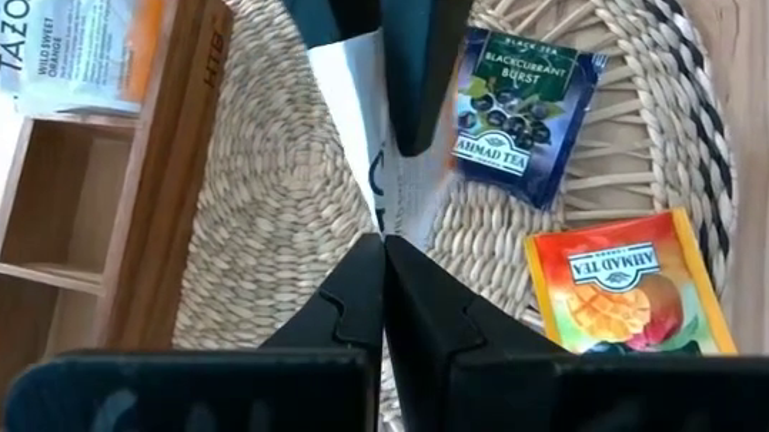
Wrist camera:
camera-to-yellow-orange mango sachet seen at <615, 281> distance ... 18 cm.
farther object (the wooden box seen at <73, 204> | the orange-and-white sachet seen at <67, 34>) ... The wooden box.
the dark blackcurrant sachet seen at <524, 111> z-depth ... 21 cm.
